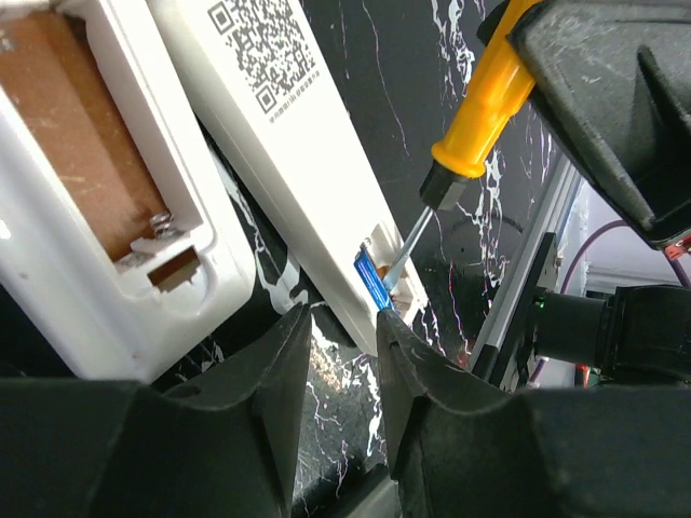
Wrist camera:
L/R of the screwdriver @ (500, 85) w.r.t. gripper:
Right
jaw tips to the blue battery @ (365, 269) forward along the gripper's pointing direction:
1.3 centimeters
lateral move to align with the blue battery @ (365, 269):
Right: 0.8 centimeters
